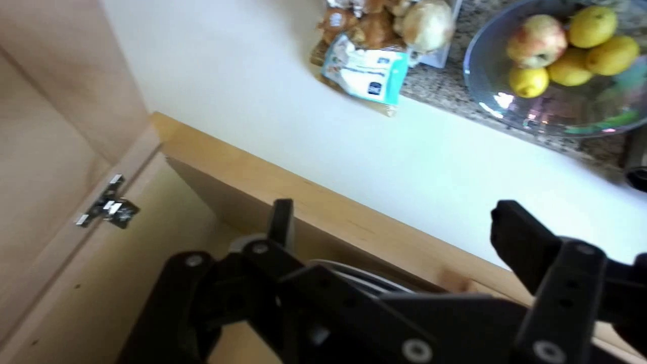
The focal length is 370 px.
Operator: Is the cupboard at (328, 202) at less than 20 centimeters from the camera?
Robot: No
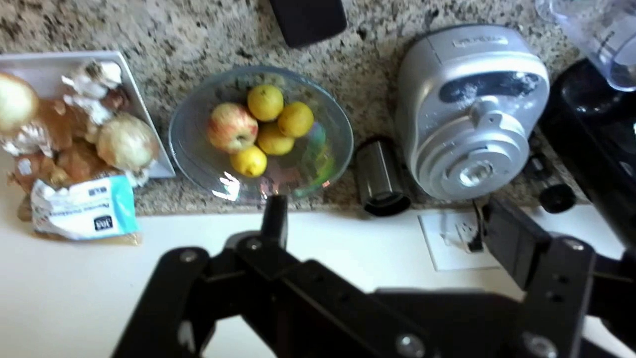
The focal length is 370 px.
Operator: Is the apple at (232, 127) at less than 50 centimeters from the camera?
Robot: No
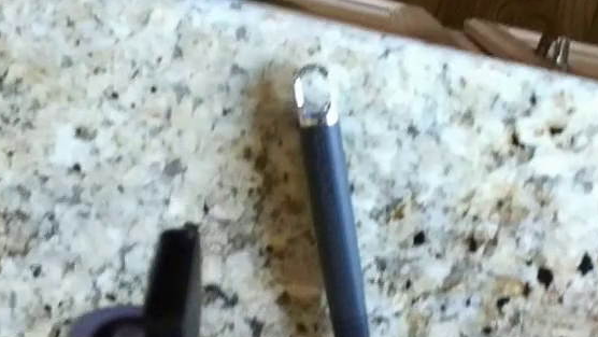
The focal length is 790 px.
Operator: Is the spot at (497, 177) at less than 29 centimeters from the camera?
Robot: No
